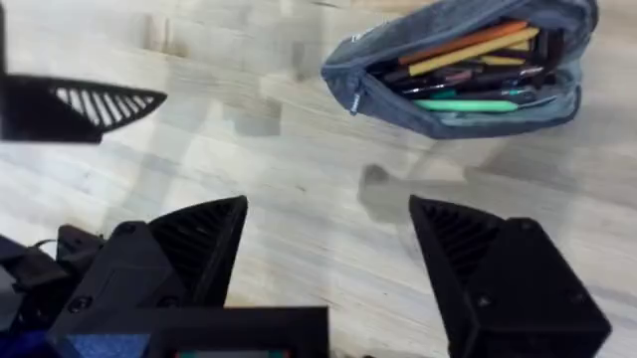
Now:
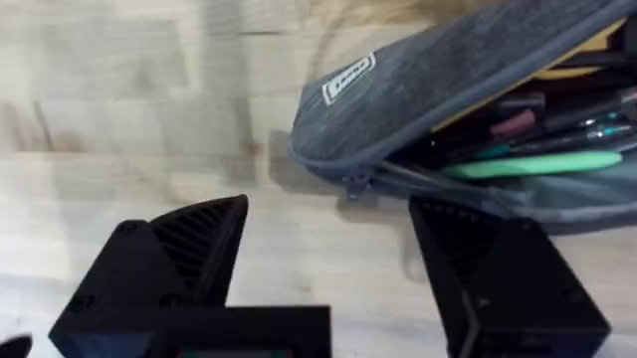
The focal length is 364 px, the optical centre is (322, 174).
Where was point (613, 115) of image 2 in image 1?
[518, 86]
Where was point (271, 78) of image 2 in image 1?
[324, 33]
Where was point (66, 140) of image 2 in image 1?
[176, 47]
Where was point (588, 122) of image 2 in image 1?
[502, 82]
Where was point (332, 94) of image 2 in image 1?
[357, 38]
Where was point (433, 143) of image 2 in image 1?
[407, 81]
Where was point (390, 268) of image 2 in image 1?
[365, 183]
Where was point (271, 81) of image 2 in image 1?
[323, 35]
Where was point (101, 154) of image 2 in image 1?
[196, 61]
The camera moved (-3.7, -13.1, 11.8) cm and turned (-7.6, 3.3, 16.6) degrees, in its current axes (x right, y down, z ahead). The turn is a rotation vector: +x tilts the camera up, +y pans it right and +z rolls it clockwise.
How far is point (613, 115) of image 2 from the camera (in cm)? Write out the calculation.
In image 1: (518, 86)
Lens distortion: small
Corrected for the turn = (518, 86) rotated by (7.6, -3.3, -16.6) degrees = (461, -15)
Parallax in x = 461 - 613 = -152 px
Pixels from centre = 461 - 322 = 139 px
Depth = (focal length * move right - pixels from centre * move ahead) / parallax = (364 * (-3.7) - 139 * 11.8) / (-152) = (-1346.8 - 1640.2) / (-152) = -2987 / (-152) = 19.7 cm
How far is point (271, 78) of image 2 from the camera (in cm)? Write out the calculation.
In image 1: (324, 33)
Lens distortion: small
Corrected for the turn = (324, 33) rotated by (7.6, -3.3, -16.6) degrees = (252, -17)
Parallax in y = -17 - 78 = -95 px
Pixels from centre = -17 - 174 = -191 px
Depth = (focal length * move down - pixels from centre * move ahead) / parallax = (364 * (-13.1) - (-191) * 11.8) / (-95) = (-4768.4 - (-2253.8)) / (-95) = -2514.6 / (-95) = 26.5 cm
